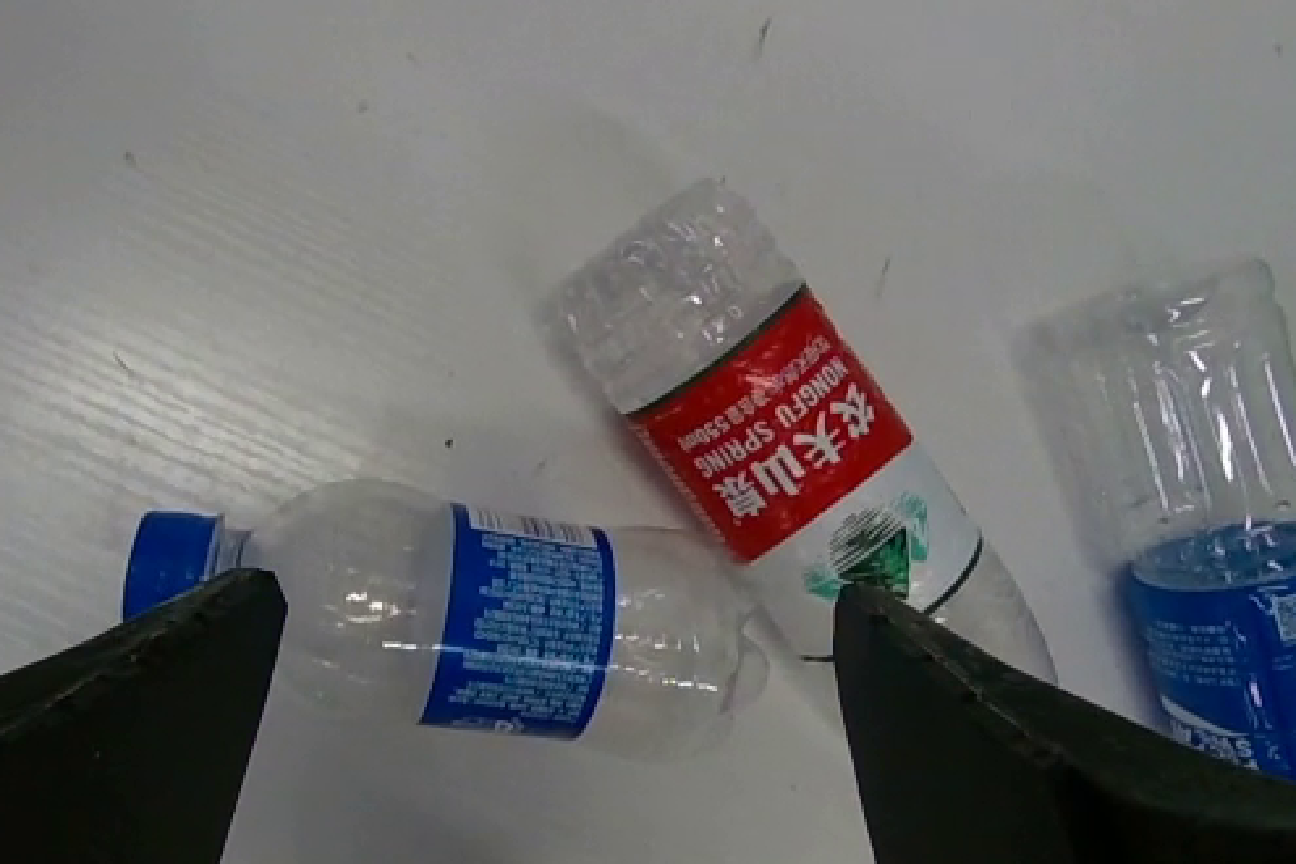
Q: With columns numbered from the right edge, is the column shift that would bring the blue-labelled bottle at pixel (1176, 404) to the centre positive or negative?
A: positive
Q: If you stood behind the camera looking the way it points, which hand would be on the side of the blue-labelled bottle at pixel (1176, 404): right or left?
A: right
